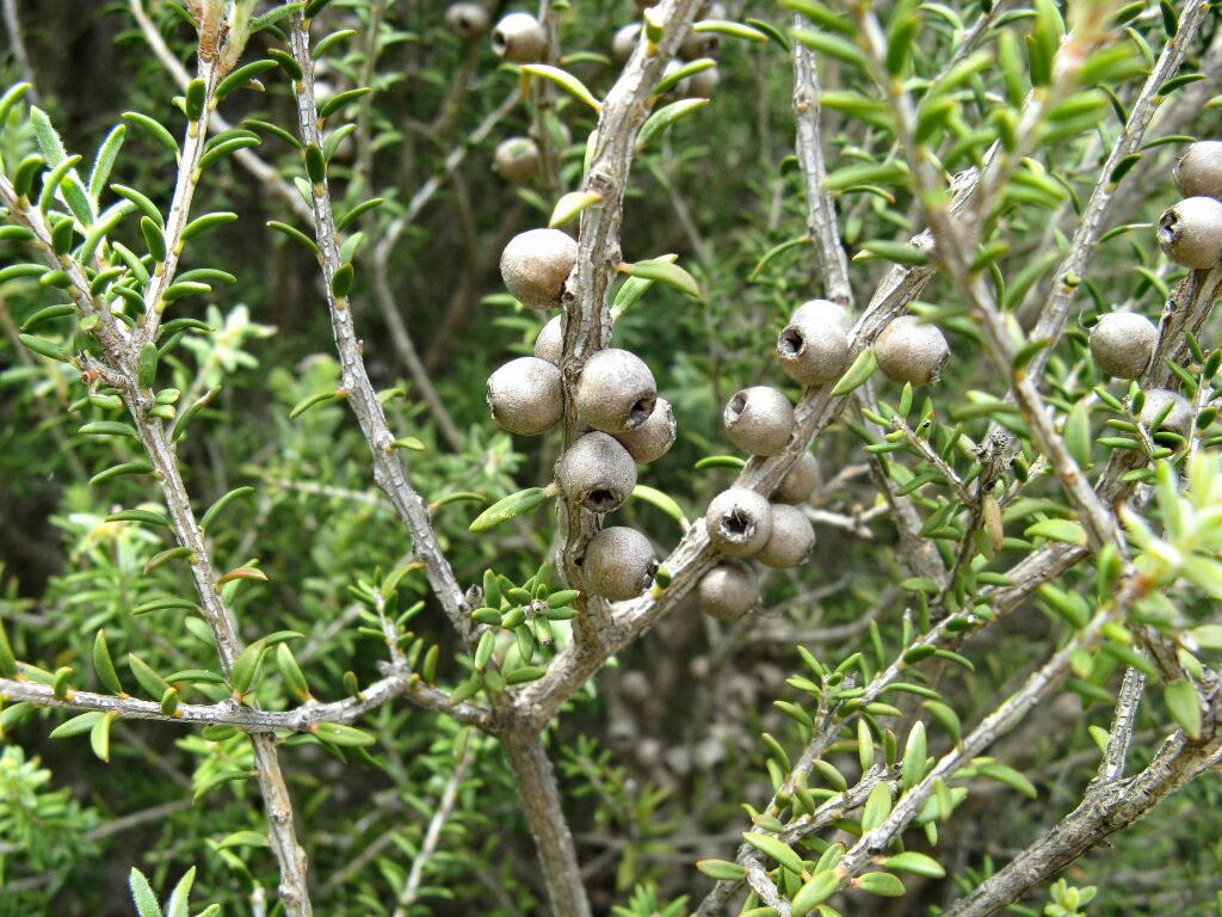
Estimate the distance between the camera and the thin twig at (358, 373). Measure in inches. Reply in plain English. I'd say 5.4 inches.
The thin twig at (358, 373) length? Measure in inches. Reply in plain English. It's 2.4 inches long.
